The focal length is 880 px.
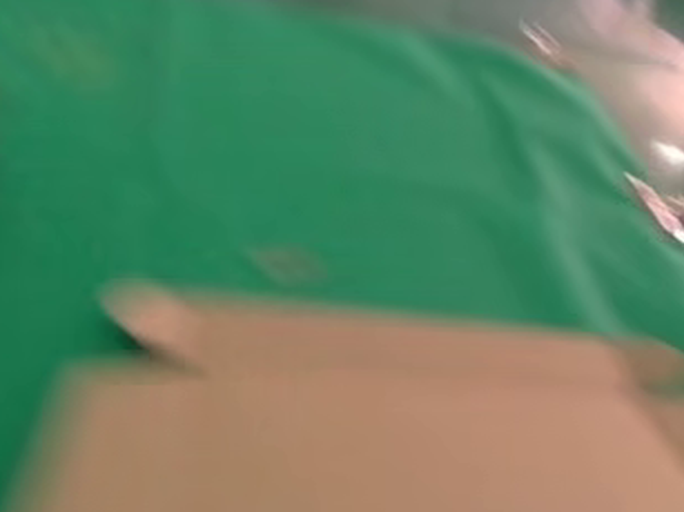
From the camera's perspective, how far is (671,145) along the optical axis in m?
2.715

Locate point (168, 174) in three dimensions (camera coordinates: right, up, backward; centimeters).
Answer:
(-10.4, 5.0, -55.4)

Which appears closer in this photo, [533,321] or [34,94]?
[533,321]

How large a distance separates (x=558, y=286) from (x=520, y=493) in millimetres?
214

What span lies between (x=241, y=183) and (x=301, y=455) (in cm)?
24.1

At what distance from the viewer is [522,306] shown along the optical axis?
0.521m

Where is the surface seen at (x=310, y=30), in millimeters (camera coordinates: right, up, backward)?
(-26, 196, -762)

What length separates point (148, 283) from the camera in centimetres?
47.5

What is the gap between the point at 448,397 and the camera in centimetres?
42.2

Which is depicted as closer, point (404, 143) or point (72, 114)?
point (72, 114)

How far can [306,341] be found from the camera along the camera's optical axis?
0.453 metres

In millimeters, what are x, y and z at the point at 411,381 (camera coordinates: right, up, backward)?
(35, -61, -432)

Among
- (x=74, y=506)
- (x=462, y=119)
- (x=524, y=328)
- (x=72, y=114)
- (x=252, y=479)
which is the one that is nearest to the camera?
(x=74, y=506)

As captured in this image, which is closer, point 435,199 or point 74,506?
point 74,506

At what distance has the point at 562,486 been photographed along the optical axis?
0.364 meters

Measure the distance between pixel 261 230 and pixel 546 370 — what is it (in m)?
0.187

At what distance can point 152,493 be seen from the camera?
1.083 ft

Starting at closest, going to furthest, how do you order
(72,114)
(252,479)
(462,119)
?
1. (252,479)
2. (72,114)
3. (462,119)

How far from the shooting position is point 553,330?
50.8cm

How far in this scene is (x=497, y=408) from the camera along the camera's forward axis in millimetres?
419

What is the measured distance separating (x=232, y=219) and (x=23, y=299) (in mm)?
129

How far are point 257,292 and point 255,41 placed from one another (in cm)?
30.9

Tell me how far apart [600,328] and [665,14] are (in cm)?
355.8
